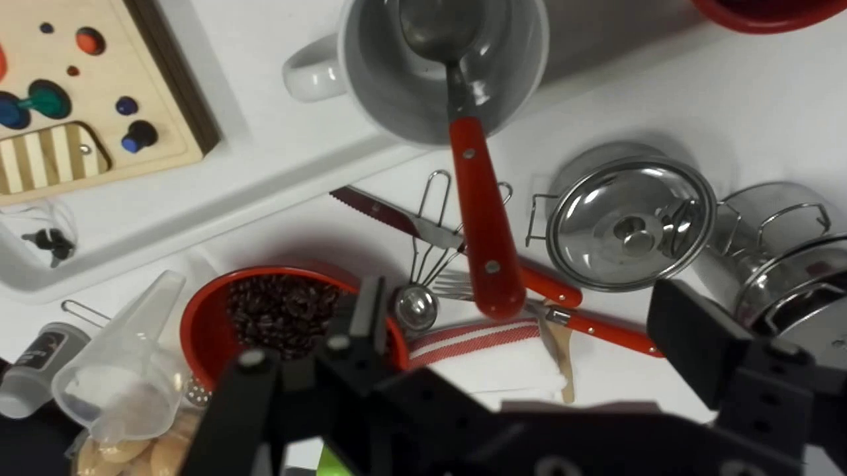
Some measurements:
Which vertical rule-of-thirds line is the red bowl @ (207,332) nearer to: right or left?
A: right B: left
B: left
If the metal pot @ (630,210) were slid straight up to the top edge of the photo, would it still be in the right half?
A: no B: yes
B: yes
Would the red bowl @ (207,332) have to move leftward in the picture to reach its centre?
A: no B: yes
A: no
